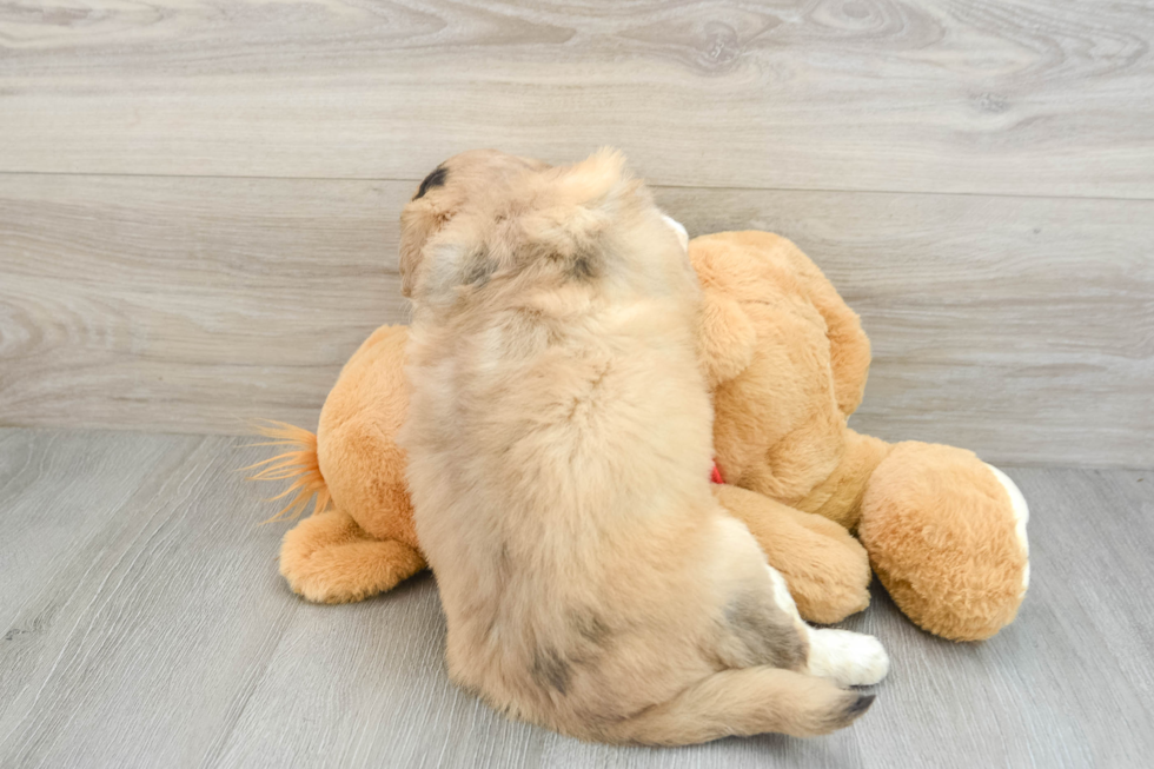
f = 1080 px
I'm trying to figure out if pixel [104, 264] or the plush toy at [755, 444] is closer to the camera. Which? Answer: The plush toy at [755, 444], it seems.
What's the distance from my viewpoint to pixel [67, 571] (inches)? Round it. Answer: Approximately 24 in.
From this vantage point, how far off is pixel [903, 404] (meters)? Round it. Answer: Roughly 0.67 m from the viewpoint.
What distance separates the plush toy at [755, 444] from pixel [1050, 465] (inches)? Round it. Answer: They're about 10 in apart.
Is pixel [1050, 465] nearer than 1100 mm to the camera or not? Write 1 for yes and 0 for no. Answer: 1
